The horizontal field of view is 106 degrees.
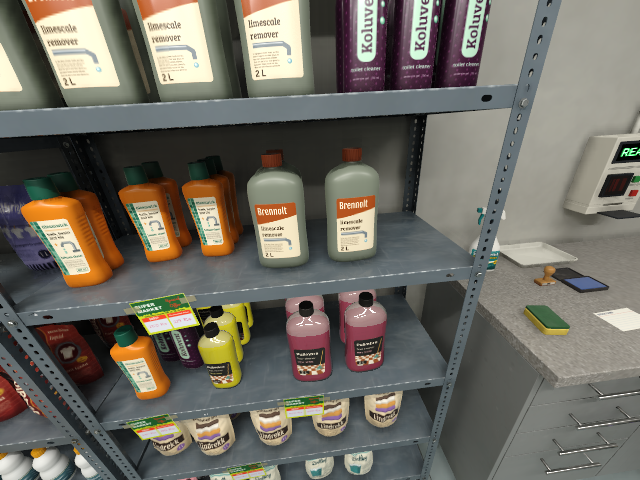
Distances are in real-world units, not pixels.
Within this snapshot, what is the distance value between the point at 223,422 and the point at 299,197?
2.885 feet

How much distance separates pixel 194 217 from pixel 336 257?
0.411 metres

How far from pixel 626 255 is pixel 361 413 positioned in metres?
1.347

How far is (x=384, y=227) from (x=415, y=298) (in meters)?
0.587

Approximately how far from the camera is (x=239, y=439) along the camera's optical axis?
0.965 meters

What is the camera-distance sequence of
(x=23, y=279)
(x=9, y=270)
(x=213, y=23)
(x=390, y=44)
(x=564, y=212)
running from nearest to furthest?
(x=213, y=23) → (x=390, y=44) → (x=23, y=279) → (x=9, y=270) → (x=564, y=212)

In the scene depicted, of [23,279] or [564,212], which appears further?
[564,212]

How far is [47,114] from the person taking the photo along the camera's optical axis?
1.298 feet

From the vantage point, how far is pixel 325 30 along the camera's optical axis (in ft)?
2.492

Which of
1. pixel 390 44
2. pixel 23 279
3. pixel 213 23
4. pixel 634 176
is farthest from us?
pixel 634 176

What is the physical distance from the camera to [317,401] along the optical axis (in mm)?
777

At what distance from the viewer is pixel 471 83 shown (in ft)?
1.640

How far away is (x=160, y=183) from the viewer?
0.712 metres

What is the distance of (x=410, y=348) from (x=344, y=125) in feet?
2.787

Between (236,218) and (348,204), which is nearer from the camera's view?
(348,204)

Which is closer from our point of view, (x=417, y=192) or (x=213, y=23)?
(x=213, y=23)

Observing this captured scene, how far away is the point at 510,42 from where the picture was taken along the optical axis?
2.695ft

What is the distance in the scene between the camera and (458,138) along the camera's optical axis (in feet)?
3.078

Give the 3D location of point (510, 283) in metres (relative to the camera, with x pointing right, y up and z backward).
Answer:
(0.734, -0.168, -0.939)

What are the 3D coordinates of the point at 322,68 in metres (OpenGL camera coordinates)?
(0.008, 0.563, -0.801)

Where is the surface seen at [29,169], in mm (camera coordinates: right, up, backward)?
(-1002, 243, -841)

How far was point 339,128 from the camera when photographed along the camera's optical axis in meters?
0.882

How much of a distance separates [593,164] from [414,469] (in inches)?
58.69
